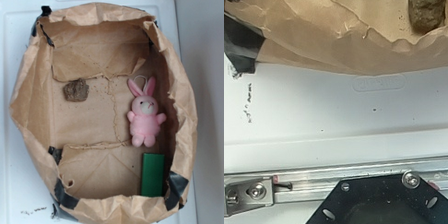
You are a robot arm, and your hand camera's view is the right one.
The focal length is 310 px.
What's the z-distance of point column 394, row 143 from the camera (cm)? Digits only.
26.7
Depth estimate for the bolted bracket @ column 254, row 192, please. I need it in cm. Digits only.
27.1
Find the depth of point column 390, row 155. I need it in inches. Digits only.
10.5
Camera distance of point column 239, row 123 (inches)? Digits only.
11.1
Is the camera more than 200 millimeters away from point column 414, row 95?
Yes.
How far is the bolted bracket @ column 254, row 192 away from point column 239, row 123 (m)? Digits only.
0.065
